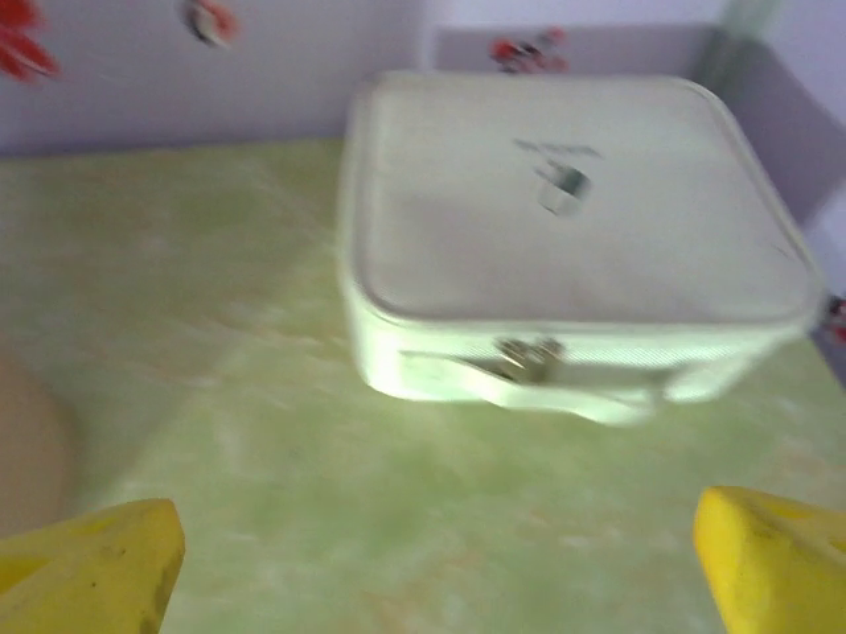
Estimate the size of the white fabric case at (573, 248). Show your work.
True size ≈ 25.2 cm
Edges: (342, 245), (807, 252)
Size in the image = √((807 - 342)² + (252 - 245)²) = 465 px
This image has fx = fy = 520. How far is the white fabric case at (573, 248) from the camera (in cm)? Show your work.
Depth = focal length × true size / size in the image = 520 × 25.2 / 465 = 28.2 cm
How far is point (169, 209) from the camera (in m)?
0.408
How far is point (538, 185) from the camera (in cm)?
30.5
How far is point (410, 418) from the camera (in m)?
0.315
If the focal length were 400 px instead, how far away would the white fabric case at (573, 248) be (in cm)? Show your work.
Depth = focal length × true size / size in the image = 400 × 25.2 / 465 = 21.7 cm
